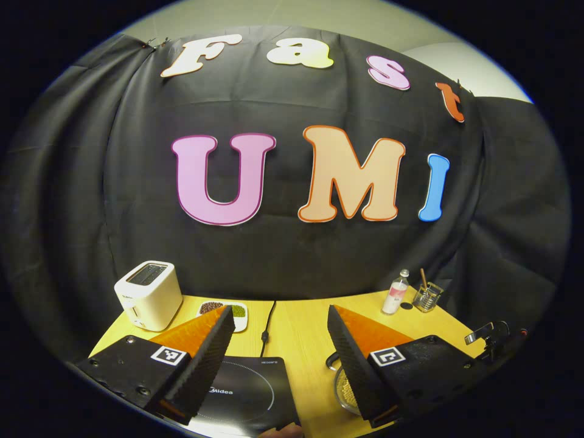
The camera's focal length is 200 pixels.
Depth-wise, of the spot at (239,337) and the spot at (425,264), the nearer is the spot at (239,337).
The spot at (280,297) has a depth from the camera of 0.610 meters.
Checking the spot at (348,341) against the spot at (134,156), the farther from the camera turns out to be the spot at (134,156).
The z-distance from the camera to the spot at (171,128) is 0.437 meters.
The spot at (309,183) sits 0.521 meters from the camera.
The distance of the spot at (280,297) from the spot at (309,183) is about 0.432 meters.
